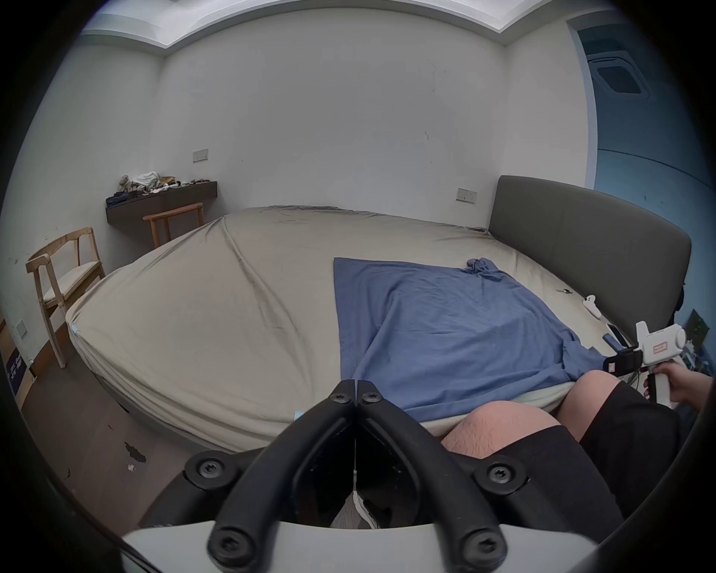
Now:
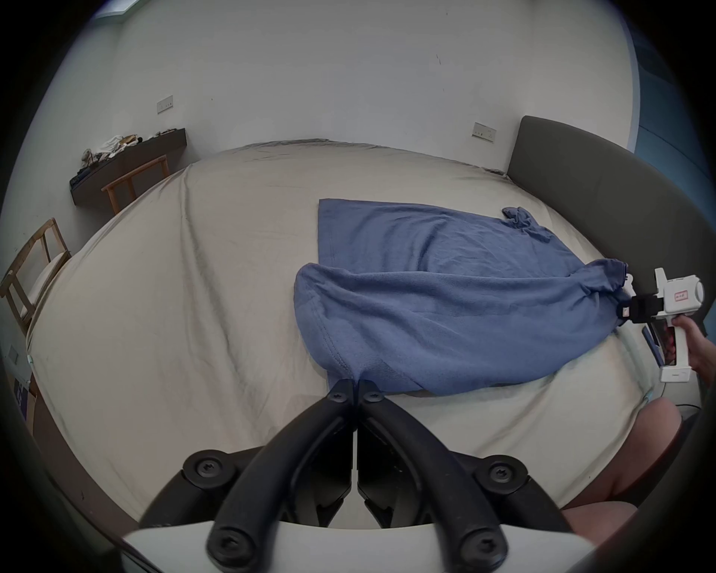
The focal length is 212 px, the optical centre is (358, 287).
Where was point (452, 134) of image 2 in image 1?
[438, 200]
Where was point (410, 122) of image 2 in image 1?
[403, 192]
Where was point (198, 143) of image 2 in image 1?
[228, 198]
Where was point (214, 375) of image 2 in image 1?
[283, 334]
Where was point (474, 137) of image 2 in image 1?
[458, 201]
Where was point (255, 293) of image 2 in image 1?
[303, 303]
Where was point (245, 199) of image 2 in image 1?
[284, 253]
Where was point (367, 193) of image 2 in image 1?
[366, 254]
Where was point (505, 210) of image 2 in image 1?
[468, 262]
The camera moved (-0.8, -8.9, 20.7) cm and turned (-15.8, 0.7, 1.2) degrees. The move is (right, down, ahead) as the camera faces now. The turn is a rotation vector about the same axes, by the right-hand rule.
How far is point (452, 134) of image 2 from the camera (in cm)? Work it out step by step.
Same point in image 1: (438, 200)
Lens distortion: too large to triangulate
Estimated depth: about 101.9 cm
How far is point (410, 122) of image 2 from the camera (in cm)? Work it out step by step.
Same point in image 1: (403, 192)
Lens distortion: too large to triangulate
Estimated depth: about 98.7 cm
